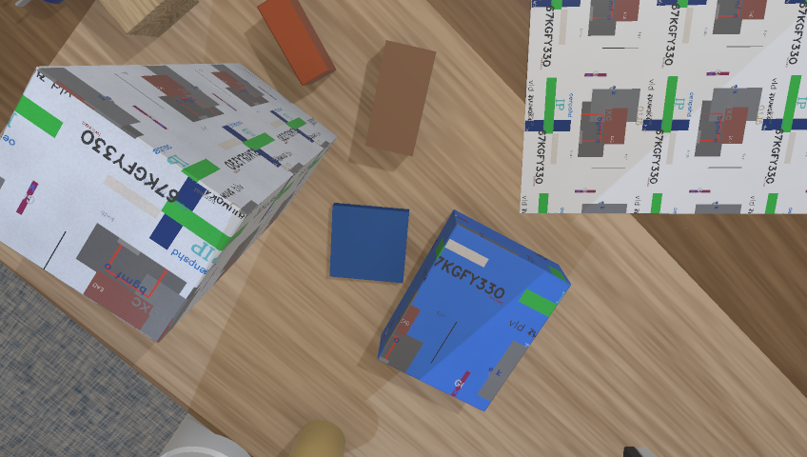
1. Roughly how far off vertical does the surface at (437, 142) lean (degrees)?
about 90°
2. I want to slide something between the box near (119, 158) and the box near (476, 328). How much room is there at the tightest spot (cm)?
about 9.7cm
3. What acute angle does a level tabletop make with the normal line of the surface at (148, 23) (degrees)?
about 0°
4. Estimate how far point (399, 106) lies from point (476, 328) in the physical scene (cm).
about 16.0cm
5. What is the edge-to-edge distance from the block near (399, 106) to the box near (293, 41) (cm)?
about 3.1cm
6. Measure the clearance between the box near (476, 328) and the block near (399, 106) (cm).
about 5.2cm
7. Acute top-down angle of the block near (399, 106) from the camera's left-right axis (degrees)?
about 78°
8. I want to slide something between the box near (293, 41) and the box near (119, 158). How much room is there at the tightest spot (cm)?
about 1.9cm
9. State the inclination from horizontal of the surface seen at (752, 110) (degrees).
about 0°
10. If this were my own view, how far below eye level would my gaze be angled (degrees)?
about 73°
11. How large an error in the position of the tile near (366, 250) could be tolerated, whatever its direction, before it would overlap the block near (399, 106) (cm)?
about 4.4cm
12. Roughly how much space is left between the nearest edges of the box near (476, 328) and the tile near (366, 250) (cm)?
about 0.6cm
